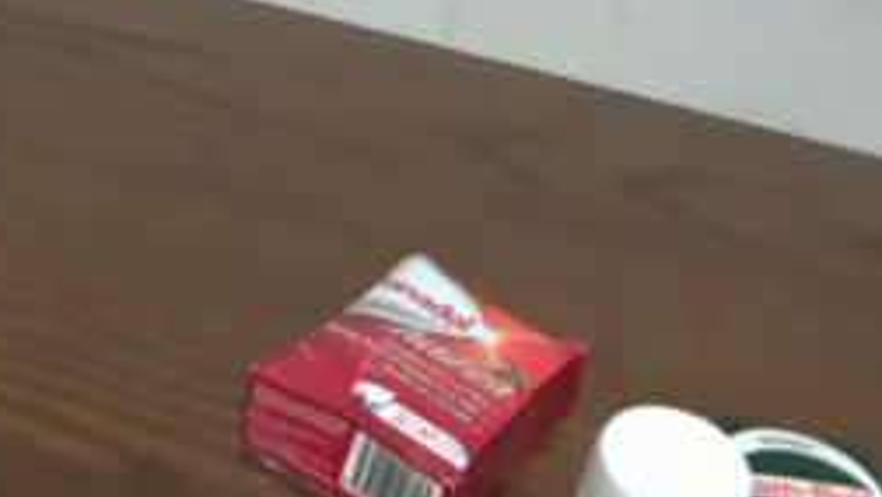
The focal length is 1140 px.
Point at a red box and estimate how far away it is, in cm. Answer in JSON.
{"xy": [404, 404], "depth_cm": 31.8}
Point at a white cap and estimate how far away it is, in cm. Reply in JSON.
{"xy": [670, 474], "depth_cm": 20.4}
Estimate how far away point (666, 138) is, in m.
0.59
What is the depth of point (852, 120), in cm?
61.2
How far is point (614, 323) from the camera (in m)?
0.44
